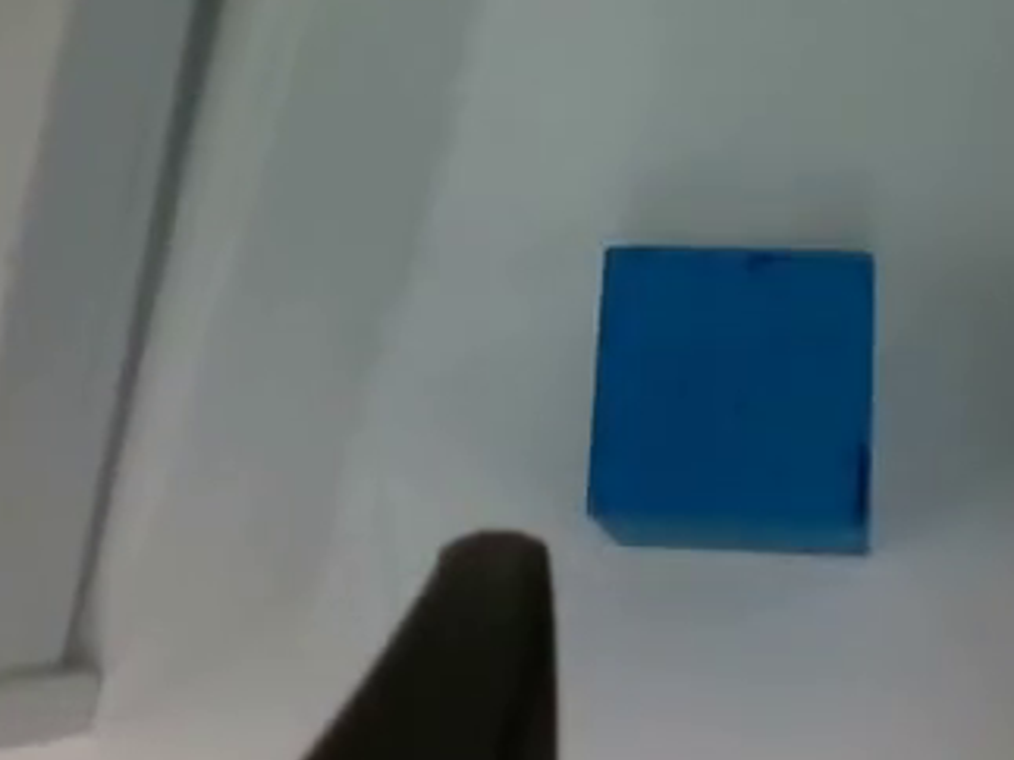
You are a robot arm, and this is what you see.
Question: how wide is the blue block, more than 9.5 cm? Return a boolean.
Answer: False

Question: Report the depth value at the blue block. [cm] Leave out the unit.
Answer: 34.2

